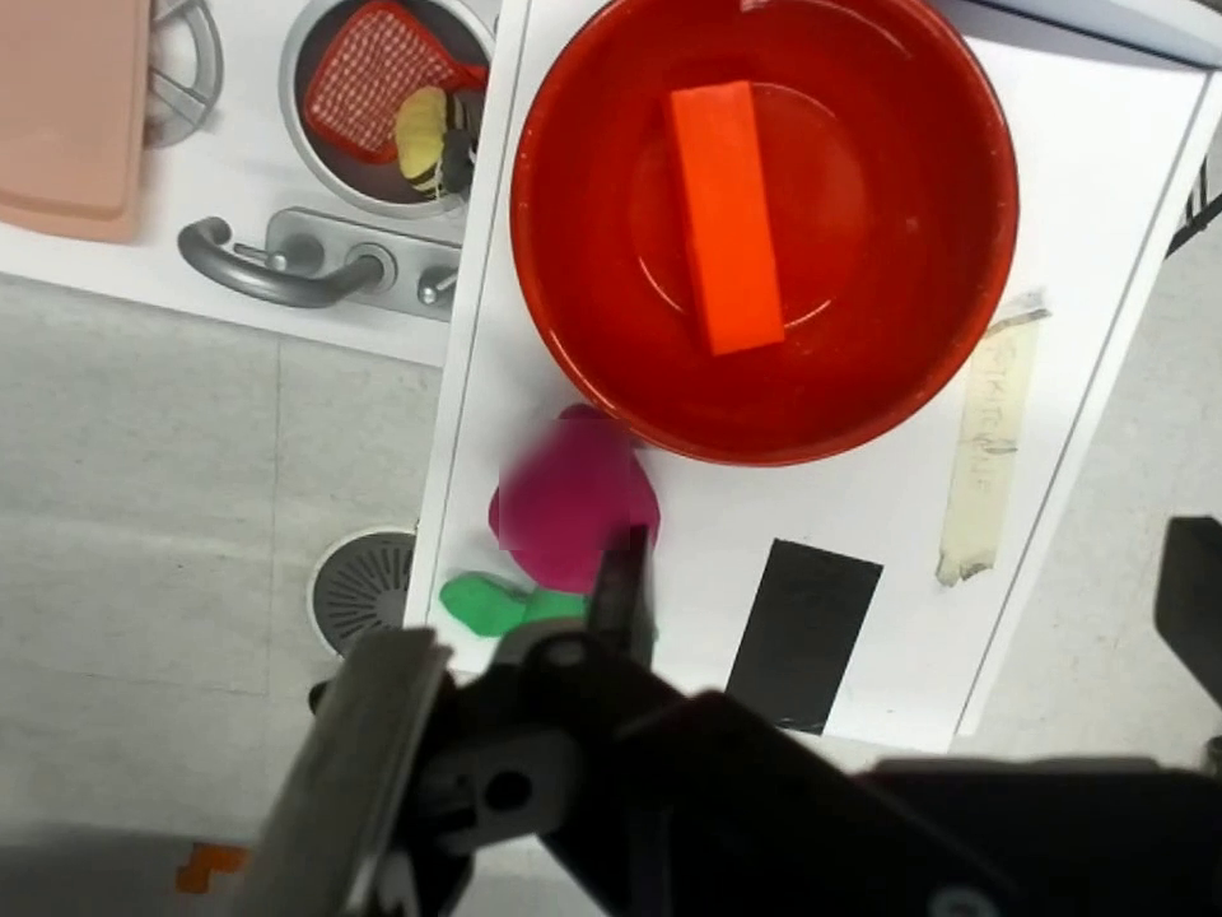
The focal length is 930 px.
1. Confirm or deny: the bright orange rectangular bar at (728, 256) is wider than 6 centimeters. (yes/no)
No
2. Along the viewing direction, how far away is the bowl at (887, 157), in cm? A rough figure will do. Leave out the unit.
33
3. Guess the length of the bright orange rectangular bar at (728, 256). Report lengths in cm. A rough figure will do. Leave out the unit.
9
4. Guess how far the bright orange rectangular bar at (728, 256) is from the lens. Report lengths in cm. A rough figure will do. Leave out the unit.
33
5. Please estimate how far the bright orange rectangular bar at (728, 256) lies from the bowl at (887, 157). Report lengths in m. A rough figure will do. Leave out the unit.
0.07
